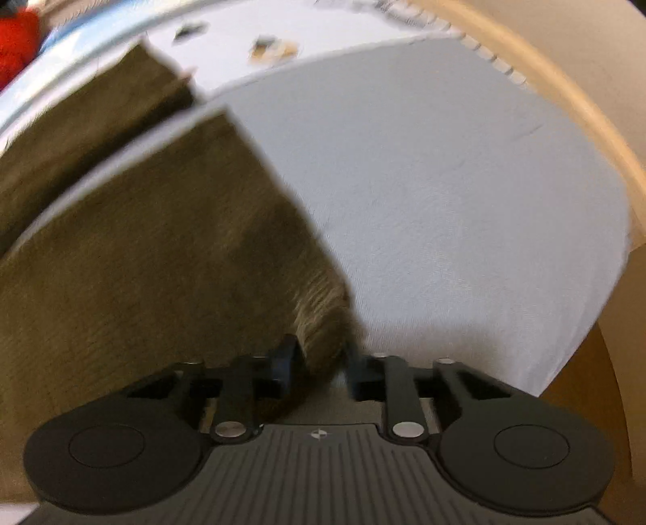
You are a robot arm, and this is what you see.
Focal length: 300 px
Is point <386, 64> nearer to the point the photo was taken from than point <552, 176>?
nope
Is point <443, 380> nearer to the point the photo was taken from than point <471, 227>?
yep
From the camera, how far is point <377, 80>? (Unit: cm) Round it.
25 cm
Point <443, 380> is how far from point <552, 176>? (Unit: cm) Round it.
25 cm
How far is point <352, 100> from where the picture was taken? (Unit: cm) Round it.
24 cm
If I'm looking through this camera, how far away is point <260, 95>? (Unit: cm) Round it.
24 cm
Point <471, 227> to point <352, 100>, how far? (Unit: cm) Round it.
15 cm
